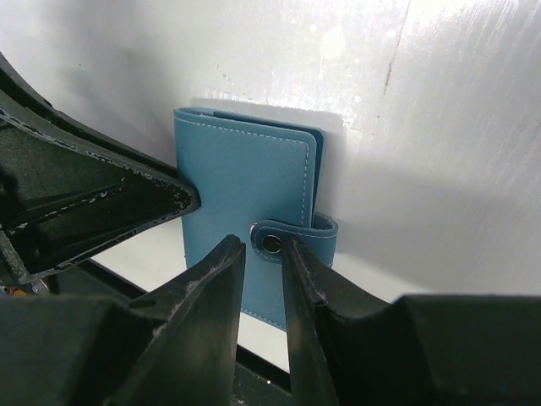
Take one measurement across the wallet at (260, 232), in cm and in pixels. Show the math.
True size ~ 11.0 cm
Endpoints: (251, 117), (267, 323)
Size in the image = sqrt((267 - 251)**2 + (323 - 117)**2) = 207 px
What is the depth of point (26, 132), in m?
0.125
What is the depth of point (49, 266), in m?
0.142
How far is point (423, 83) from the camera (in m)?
0.120
